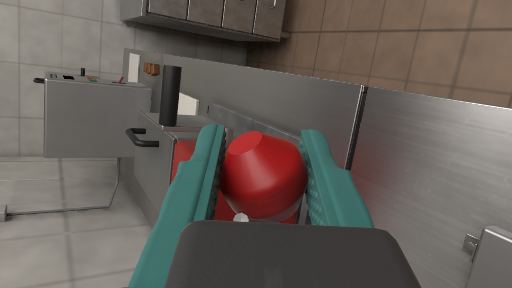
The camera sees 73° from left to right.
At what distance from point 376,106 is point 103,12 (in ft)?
6.694

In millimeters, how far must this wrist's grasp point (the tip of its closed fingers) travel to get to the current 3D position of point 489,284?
294

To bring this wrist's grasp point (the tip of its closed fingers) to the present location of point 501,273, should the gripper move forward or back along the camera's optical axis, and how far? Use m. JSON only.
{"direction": "forward", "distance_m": 0.145}

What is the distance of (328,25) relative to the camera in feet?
6.021

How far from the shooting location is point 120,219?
1464 mm

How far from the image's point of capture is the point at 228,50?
250.0cm

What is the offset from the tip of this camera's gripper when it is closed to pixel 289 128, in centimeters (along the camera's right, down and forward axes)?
(5.7, -2.7, 45.4)

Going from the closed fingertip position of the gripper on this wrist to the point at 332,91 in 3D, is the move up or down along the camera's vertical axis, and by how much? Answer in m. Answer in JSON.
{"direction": "up", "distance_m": 0.080}

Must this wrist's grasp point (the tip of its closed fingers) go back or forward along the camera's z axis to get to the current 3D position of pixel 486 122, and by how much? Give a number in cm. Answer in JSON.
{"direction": "forward", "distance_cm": 17.6}

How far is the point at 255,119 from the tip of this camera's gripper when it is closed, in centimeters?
54.6

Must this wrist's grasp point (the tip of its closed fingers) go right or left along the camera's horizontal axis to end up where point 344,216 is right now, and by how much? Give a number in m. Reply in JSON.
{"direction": "right", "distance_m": 0.024}

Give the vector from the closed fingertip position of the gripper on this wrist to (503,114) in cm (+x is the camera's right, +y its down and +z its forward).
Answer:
(23.4, -2.8, 16.3)

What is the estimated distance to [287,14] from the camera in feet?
7.051

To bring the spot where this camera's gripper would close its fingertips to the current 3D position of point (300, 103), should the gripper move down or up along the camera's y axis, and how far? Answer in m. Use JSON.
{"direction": "up", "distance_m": 0.069}

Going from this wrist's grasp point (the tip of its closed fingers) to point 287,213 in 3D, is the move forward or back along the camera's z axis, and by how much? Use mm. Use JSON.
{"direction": "back", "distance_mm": 32}

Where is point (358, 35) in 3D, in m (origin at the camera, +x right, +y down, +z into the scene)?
(0.490, -0.519, 1.658)

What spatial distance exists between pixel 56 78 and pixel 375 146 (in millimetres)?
1212

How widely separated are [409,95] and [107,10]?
208.3cm

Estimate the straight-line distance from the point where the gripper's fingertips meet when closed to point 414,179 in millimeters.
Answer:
307

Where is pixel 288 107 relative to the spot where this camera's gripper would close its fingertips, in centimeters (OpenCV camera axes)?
(5.6, -6.5, 45.7)
